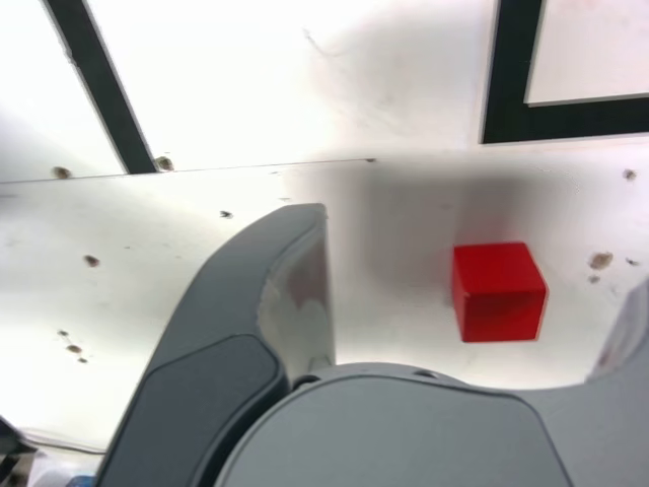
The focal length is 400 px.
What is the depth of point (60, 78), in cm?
19.1
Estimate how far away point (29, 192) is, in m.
0.236
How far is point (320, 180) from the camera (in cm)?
21.0
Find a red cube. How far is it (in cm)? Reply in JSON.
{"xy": [499, 284], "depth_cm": 20.0}
